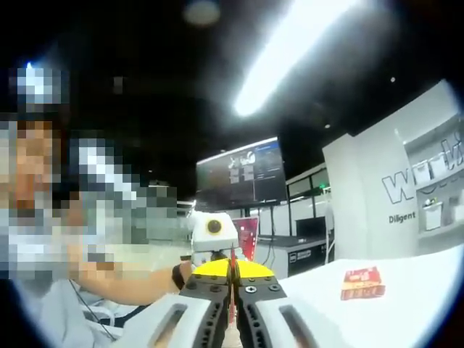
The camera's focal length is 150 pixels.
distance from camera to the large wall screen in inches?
33.5in
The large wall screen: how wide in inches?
13.6in
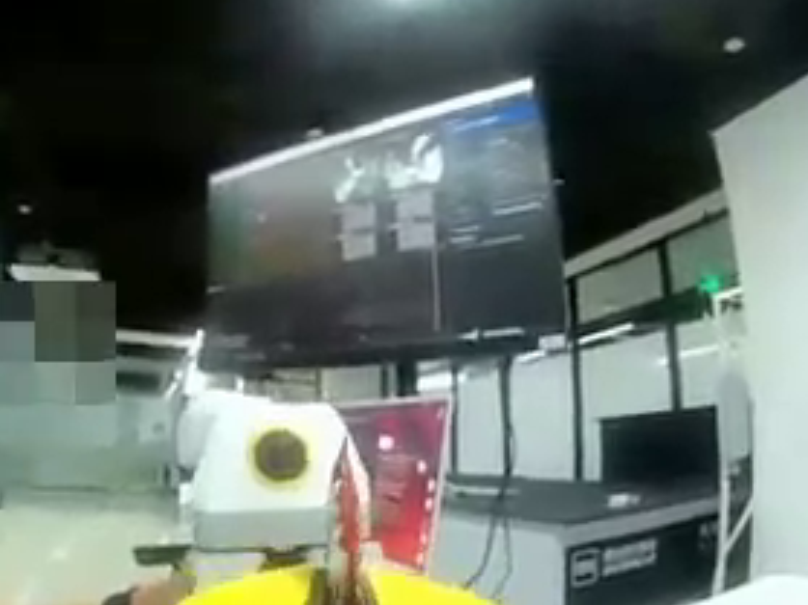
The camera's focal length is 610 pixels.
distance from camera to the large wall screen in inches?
33.3in
